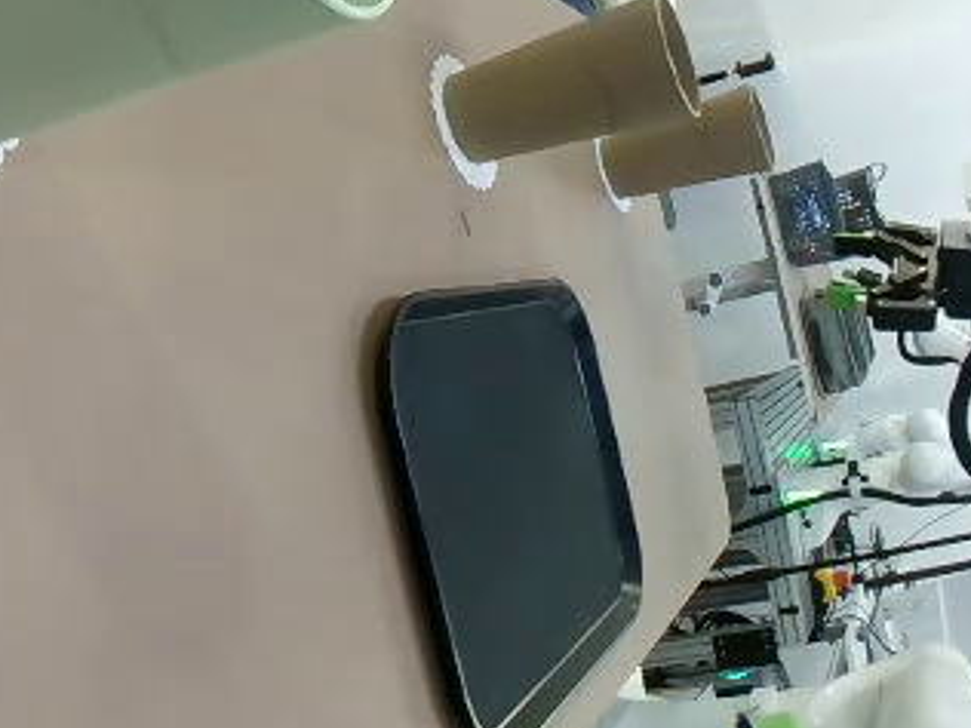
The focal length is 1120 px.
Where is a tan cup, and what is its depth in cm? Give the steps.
Position in the image: (616, 72)
Endpoints: (452, 131), (685, 53)
Span in the image = sqrt((685 - 452)**2 + (131 - 53)**2) = 246 px
True span ~ 16.3 cm
Depth = focal length * true span / span in the image = 1120 * 16.3 / 246 = 74.2 cm
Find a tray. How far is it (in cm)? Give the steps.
Position in the image: (493, 394)
Endpoints: (466, 290), (562, 699)
Span in the image = sqrt((562 - 466)**2 + (699 - 290)**2) = 420 px
True span ~ 26.8 cm
Depth = focal length * true span / span in the image = 1120 * 26.8 / 420 = 71.5 cm
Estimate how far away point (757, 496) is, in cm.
258.5
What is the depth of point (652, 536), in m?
0.971
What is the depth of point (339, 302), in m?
0.556
